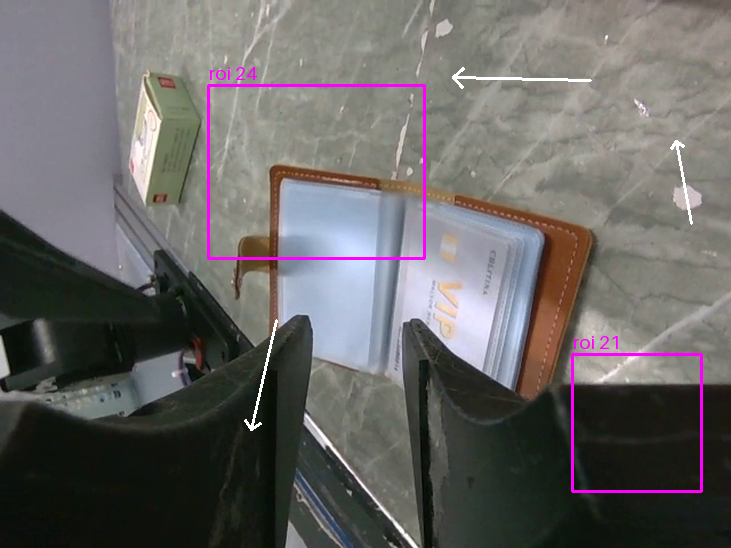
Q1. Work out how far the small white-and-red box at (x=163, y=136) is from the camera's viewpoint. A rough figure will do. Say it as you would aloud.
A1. Three hundred seventy-one millimetres

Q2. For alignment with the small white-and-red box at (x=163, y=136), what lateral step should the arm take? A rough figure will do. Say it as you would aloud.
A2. Left by one hundred seventy-three millimetres

